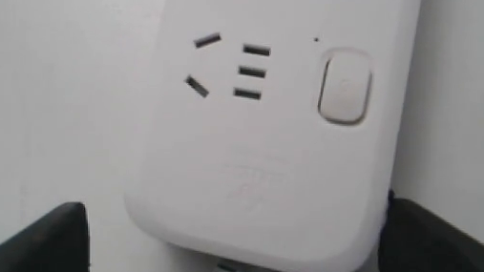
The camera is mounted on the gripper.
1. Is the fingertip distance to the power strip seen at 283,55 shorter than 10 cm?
yep
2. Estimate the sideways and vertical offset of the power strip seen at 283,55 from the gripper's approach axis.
1.1 cm to the right; 4.7 cm up
